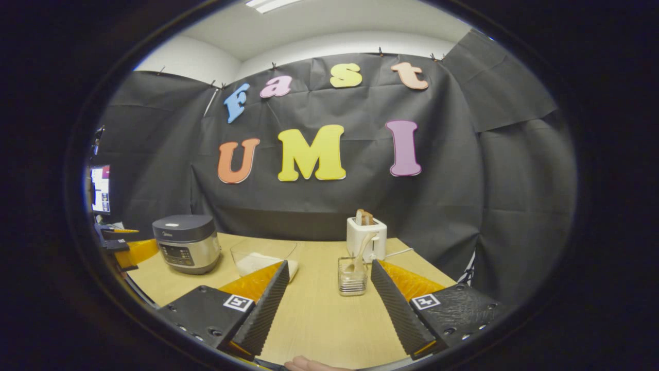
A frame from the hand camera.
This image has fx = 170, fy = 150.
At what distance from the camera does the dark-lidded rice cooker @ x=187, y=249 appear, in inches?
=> I'd estimate 14.1 inches.
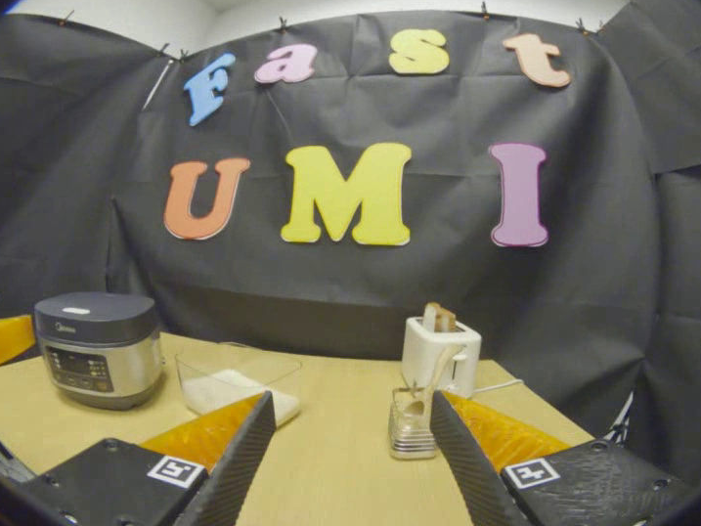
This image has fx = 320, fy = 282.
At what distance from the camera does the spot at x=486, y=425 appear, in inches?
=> I'd estimate 4.0 inches.
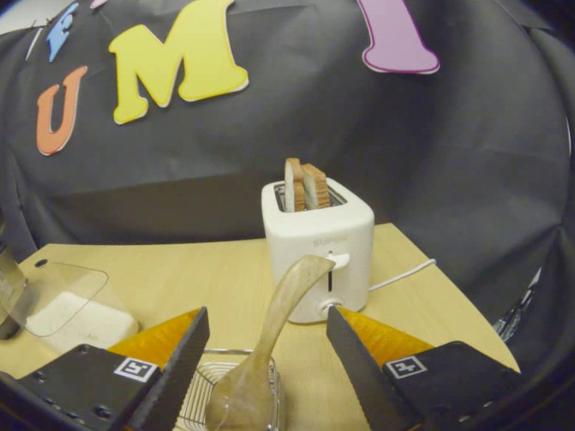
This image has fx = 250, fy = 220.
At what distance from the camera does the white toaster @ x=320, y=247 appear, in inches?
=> I'd estimate 9.3 inches.
